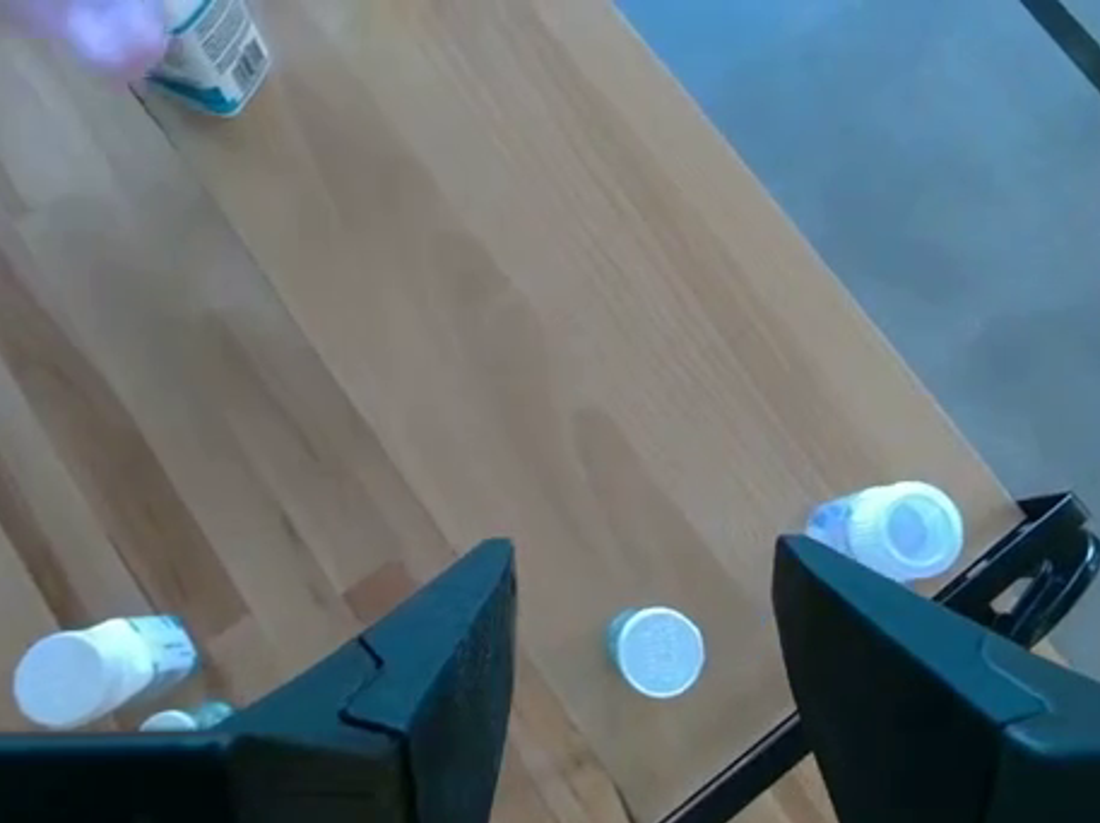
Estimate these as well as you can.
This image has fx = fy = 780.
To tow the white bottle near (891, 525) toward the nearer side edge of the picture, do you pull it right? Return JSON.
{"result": "yes"}
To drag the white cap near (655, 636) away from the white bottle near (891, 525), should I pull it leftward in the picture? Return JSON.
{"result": "yes"}
